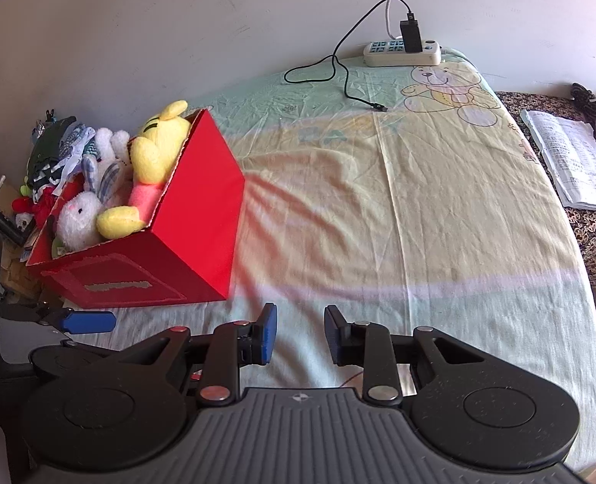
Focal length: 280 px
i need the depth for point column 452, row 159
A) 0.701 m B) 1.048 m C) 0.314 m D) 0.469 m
C
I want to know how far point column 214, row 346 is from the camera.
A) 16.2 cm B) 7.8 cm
B
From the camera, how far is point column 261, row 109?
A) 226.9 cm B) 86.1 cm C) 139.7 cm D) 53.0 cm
D
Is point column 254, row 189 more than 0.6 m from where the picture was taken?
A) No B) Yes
A
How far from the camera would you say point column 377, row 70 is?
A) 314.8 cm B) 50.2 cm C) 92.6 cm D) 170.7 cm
B
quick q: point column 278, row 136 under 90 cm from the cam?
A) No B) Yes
B
